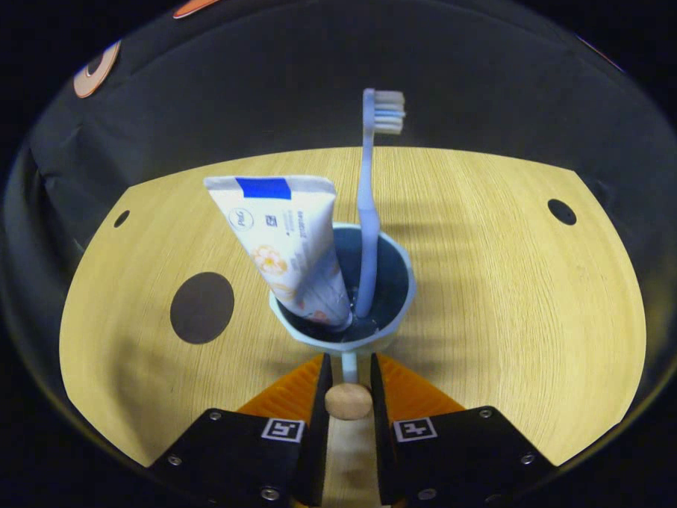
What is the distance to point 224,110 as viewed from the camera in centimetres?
29.3

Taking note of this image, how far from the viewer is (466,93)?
21.8cm

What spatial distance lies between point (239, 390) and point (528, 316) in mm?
295

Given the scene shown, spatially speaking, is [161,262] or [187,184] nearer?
[161,262]

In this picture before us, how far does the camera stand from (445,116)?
0.879 feet

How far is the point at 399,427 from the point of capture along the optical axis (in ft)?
0.204

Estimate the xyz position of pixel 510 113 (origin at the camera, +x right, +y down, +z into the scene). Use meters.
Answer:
(0.248, -0.236, 0.221)

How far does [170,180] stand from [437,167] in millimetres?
542

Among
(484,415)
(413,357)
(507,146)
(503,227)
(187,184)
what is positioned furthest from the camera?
(187,184)

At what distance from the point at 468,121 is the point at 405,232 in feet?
0.754

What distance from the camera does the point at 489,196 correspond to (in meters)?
0.261

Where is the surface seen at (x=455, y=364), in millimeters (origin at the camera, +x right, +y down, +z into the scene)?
(101, 108, 169)

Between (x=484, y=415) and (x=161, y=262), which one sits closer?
(x=484, y=415)

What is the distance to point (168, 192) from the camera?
15.49 inches

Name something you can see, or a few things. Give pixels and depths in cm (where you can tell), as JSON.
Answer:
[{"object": "coaster", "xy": [202, 308], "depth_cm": 23.5}, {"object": "cup", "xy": [345, 340]}]

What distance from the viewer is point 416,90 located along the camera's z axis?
0.773 ft

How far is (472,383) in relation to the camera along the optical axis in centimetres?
15.5

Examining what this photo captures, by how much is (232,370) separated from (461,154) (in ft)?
1.465
